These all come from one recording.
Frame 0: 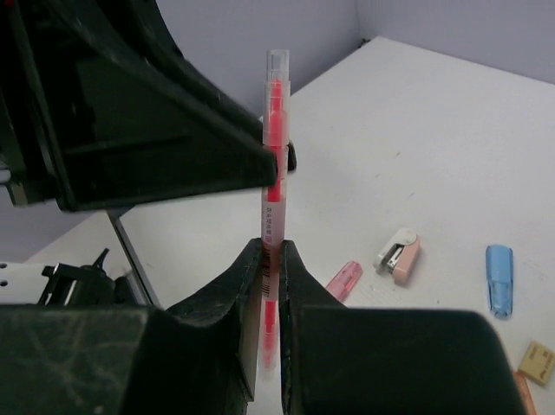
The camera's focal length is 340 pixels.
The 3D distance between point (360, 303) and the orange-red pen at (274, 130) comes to 33.8 cm.
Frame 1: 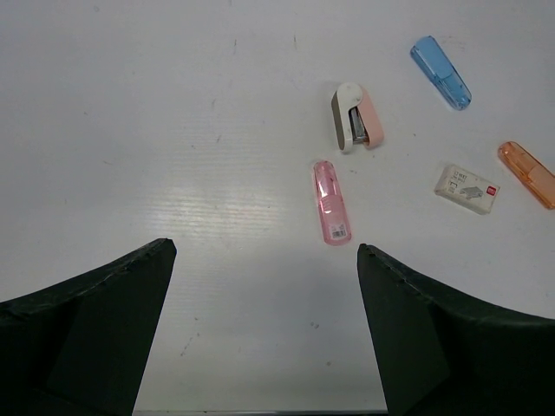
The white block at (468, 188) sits 33.8 cm from the camera.
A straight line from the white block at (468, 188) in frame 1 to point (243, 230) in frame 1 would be 22.9 cm long.
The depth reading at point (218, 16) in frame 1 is 36.1 cm.
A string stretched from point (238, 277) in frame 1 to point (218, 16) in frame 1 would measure 27.7 cm.
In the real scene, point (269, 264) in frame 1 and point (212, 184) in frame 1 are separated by 9.9 cm, point to point.
